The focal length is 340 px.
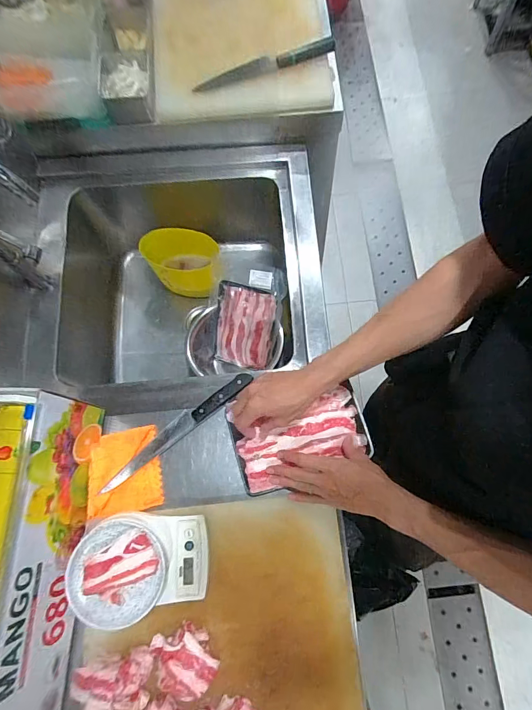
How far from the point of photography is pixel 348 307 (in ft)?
4.980

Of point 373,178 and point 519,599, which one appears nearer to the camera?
point 519,599

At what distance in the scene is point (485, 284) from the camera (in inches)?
15.00

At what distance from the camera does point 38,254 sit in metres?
0.783

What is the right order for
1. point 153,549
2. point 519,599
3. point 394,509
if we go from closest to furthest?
1. point 519,599
2. point 394,509
3. point 153,549

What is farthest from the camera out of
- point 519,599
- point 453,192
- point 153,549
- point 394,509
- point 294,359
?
point 453,192

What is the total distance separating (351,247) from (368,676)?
1706mm

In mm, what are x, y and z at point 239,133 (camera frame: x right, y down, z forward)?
(-53, -509, 874)

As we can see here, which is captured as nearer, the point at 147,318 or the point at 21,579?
the point at 21,579

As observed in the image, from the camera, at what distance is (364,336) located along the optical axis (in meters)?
0.441

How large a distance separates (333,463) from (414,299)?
0.252m

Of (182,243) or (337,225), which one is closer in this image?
(182,243)

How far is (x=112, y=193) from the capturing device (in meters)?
0.912

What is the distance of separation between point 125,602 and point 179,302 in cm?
78.3

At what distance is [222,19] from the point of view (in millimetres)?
904

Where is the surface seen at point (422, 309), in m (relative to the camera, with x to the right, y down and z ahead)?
(0.196, -0.053, 0.413)

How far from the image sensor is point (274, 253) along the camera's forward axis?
3.544 ft

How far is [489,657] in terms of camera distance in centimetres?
101.7

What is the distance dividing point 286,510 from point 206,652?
0.220 metres

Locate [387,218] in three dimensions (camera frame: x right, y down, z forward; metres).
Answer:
(0.598, -0.644, 1.687)

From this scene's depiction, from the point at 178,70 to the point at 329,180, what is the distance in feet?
1.509

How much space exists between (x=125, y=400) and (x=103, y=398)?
0.042m

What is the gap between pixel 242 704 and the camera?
1.396 feet
